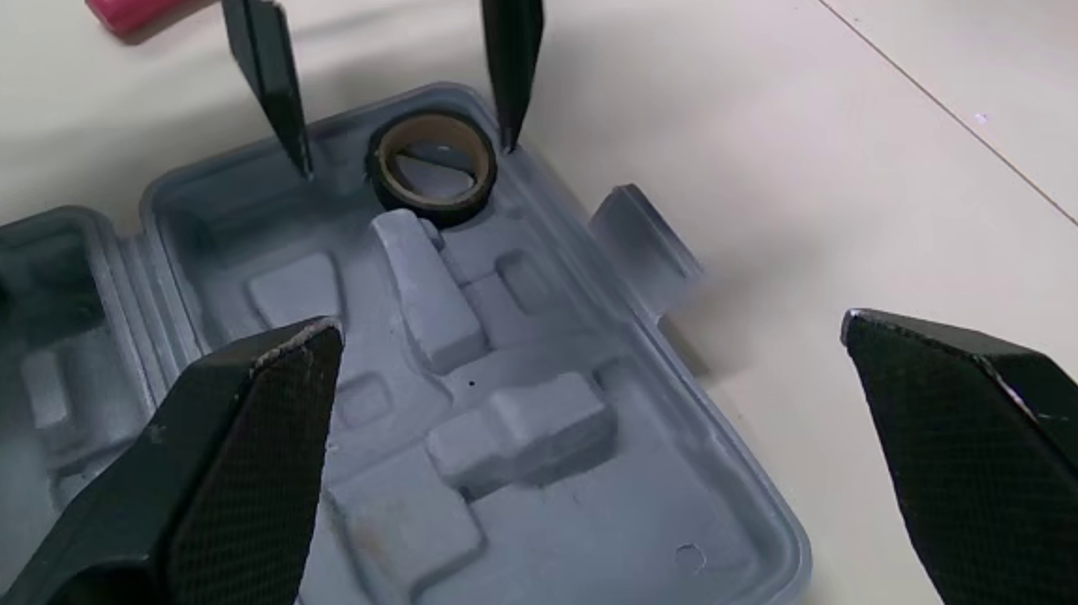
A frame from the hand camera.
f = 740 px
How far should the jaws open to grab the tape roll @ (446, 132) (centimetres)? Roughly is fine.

4 cm or so.

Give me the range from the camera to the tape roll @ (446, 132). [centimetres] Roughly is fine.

That's 26 cm.

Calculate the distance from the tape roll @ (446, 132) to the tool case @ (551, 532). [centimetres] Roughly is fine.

They're about 14 cm apart.

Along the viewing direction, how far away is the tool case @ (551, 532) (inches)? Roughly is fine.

Roughly 7 in.

